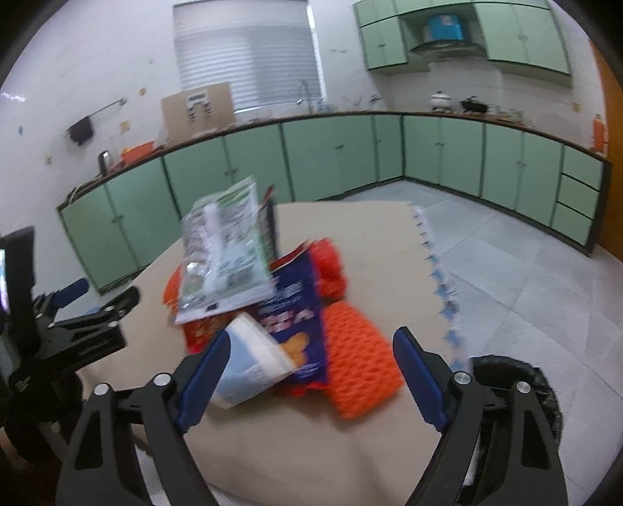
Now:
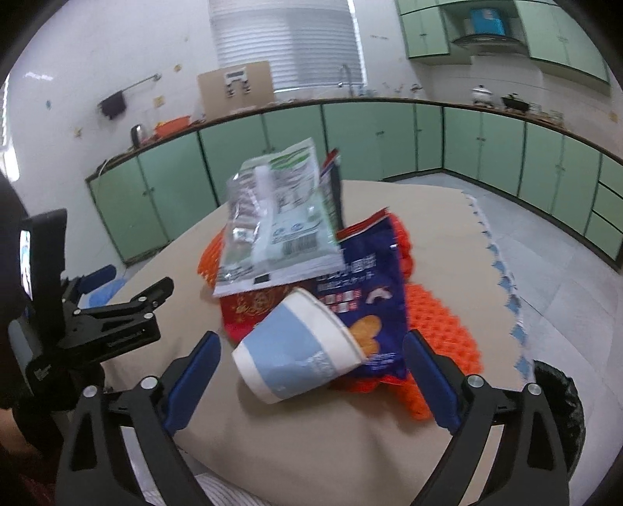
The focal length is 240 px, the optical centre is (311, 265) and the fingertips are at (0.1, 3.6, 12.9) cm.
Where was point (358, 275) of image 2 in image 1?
[289, 299]
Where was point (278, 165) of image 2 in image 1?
[225, 202]
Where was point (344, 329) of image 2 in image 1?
[277, 345]
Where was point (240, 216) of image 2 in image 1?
[193, 253]
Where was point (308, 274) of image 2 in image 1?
[248, 301]
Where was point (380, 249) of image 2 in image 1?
[306, 275]
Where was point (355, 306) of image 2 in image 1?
[288, 325]
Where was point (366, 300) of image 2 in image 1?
[295, 320]
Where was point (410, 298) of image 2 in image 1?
[335, 315]
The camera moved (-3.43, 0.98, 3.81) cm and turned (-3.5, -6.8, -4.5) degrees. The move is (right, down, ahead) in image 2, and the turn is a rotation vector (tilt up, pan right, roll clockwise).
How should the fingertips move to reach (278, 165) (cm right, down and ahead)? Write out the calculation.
Match in image 1: (225, 202)
Lens distortion: too large to triangulate
Estimated depth ≈ 26.8 cm
Right of the camera ≈ -4.0 cm
Down from the camera ≈ -12.0 cm
From the fingertips = (right, down, depth) − fingertips = (-4.0, -12.0, 26.8) − (0.1, 3.6, 12.9) = (-4.1, -15.6, 13.9) cm
Between the fingers? no
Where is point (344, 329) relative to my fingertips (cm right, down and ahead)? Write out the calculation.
Match in image 1: (277, 345)
Lens distortion: too large to triangulate
Estimated depth ≈ 15.1 cm
Right of the camera = (x − centre x) × depth ÷ focal length = (344 − 311) × 15.1 ÷ 240 = 2.1 cm
Down from the camera = (y − centre y) × depth ÷ focal length = (329 − 265) × 15.1 ÷ 240 = 4.0 cm
From the fingertips = (right, down, depth) − fingertips = (2.1, 4.0, 15.1) − (0.1, 3.6, 12.9) = (2.0, 0.4, 2.2) cm
Between the fingers? no
